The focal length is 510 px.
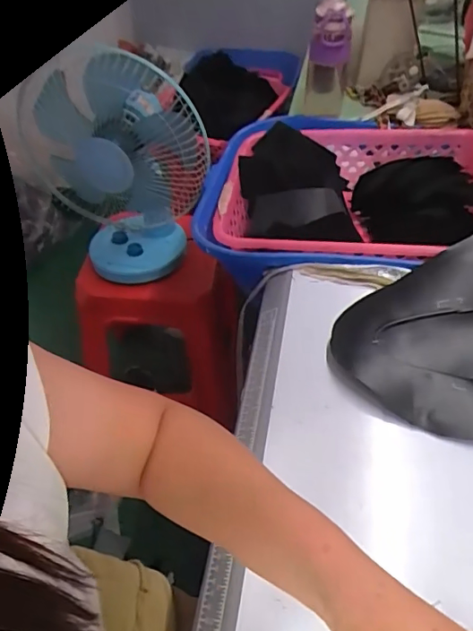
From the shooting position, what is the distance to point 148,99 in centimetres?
92.6

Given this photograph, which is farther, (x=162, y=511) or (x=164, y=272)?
(x=164, y=272)

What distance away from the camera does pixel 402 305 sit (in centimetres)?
60.0

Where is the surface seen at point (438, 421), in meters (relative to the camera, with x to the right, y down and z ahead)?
(0.205, 0.108, 0.512)

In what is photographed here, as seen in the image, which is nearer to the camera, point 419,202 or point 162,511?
point 162,511

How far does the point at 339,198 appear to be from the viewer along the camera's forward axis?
80.8 centimetres

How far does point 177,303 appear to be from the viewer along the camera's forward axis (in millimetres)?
1044

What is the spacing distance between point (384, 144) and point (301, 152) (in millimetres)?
155

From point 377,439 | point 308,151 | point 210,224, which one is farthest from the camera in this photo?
point 308,151

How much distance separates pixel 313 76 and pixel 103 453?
930mm

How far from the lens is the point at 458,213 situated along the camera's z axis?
771mm

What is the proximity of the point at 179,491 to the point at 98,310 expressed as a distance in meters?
0.800

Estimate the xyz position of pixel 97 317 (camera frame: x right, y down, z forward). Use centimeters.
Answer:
(-30.7, 0.5, 111.3)

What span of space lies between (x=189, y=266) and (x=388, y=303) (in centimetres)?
57.2

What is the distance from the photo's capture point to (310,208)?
31.58 inches

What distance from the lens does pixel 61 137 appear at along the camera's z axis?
2.845 ft

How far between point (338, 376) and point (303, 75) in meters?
0.765

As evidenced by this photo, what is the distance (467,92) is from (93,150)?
721mm

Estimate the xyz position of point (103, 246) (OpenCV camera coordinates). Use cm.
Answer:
(-28.0, -14.6, 106.6)

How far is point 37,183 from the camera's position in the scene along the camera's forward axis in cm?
169.0

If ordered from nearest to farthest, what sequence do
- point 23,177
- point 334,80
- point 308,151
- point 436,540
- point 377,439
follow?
point 436,540 → point 377,439 → point 308,151 → point 334,80 → point 23,177

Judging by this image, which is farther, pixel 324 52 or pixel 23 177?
pixel 23 177

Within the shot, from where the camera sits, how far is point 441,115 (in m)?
0.995
